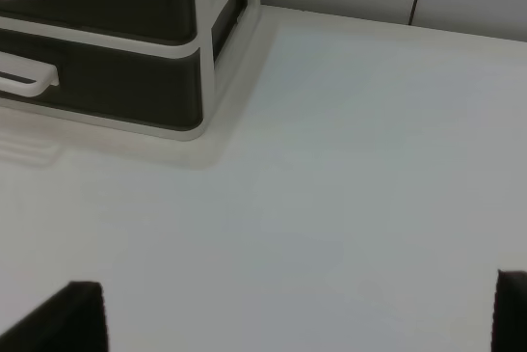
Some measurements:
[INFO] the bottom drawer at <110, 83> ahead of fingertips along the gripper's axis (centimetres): 36.9
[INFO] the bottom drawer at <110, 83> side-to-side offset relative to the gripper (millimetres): left by 133
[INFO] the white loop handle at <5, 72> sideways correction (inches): left by 8.3
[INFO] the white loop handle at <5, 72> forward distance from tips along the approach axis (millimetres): 365
